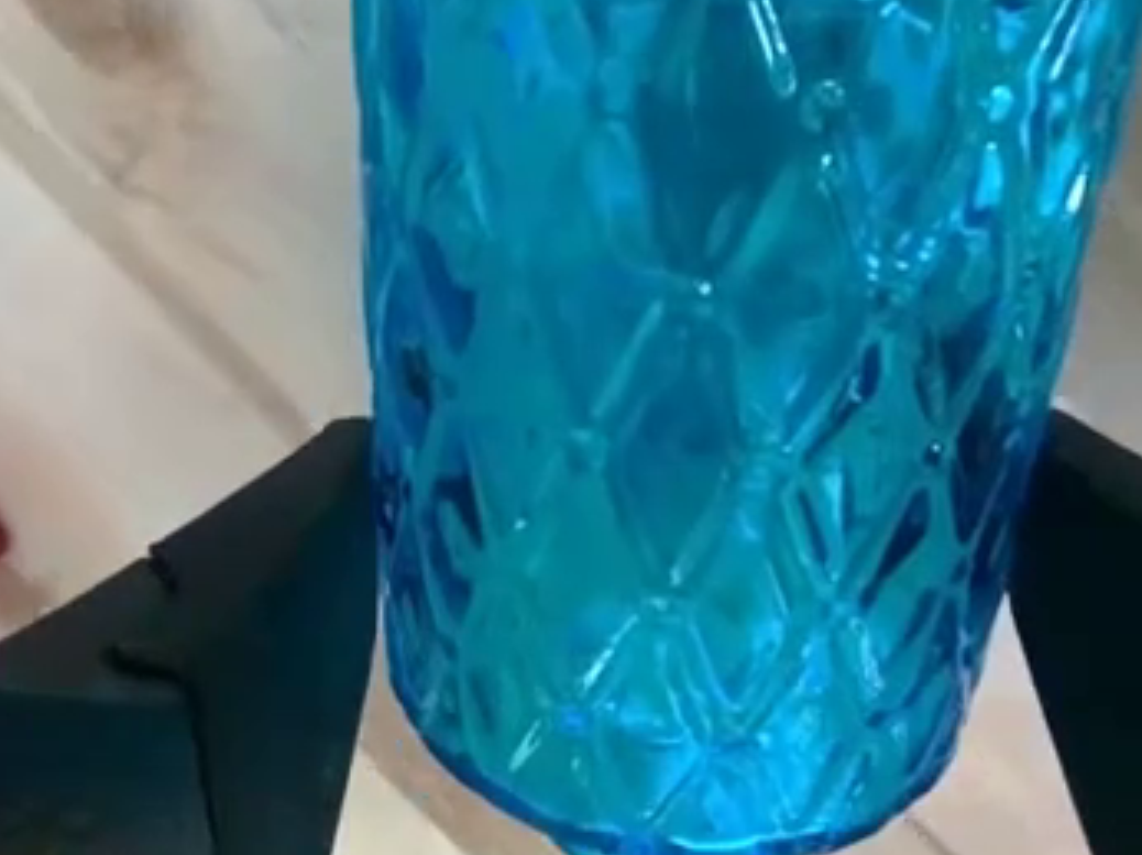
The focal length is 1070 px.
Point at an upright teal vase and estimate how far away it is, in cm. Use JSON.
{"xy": [727, 311], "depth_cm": 7.2}
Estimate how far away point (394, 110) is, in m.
0.078
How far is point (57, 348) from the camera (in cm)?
17.0
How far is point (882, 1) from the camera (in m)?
0.065
